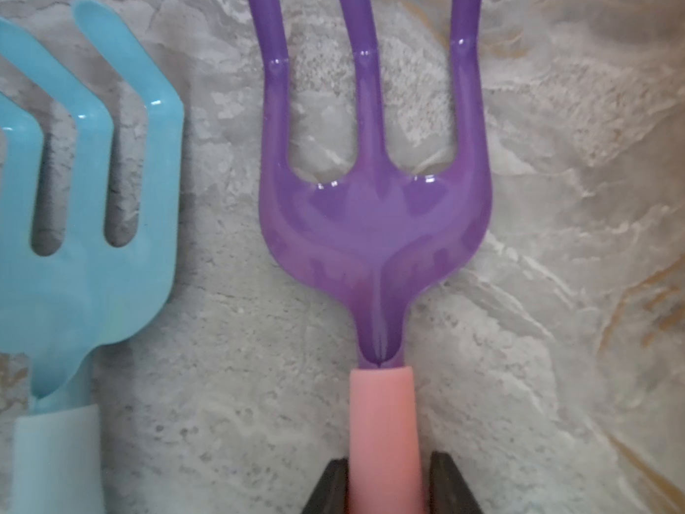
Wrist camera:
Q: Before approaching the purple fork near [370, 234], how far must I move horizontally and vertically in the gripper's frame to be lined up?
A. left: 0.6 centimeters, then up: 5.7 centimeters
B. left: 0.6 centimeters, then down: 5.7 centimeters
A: A.
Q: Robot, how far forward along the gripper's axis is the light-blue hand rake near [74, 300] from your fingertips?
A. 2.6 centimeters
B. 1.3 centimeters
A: A.
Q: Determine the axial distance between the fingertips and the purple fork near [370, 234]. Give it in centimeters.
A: 2.7 centimeters.
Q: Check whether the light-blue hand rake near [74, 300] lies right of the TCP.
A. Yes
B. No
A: B.
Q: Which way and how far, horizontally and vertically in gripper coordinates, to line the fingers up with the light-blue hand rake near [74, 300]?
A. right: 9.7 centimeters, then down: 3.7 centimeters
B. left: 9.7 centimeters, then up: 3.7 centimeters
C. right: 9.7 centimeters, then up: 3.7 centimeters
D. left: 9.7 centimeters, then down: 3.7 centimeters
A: B.
